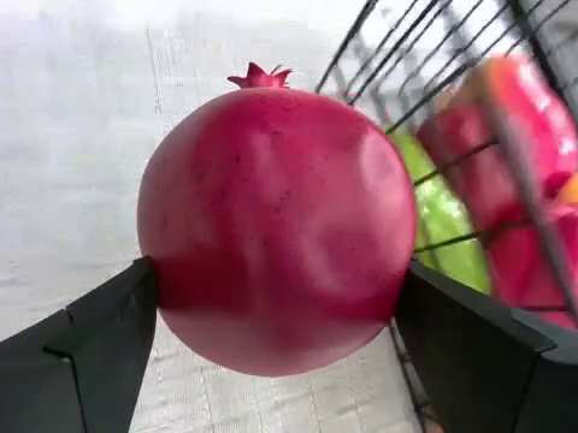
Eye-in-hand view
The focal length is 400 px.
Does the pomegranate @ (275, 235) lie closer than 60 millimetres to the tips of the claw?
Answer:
Yep.
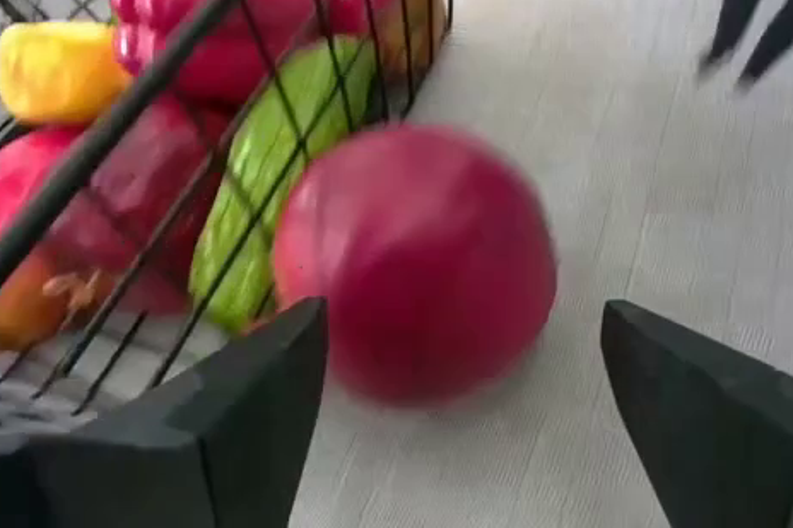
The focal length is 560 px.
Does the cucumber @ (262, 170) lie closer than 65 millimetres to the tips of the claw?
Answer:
Nope.
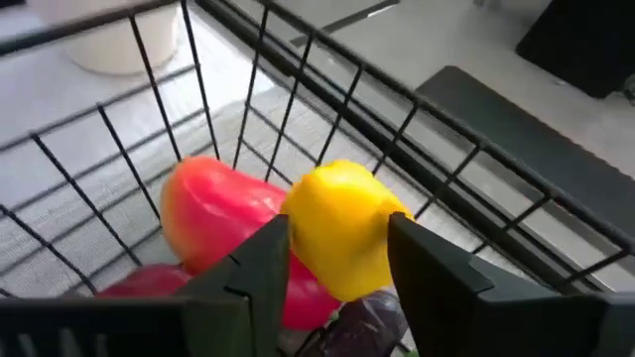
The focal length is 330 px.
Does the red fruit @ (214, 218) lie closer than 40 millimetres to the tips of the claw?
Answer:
Nope.
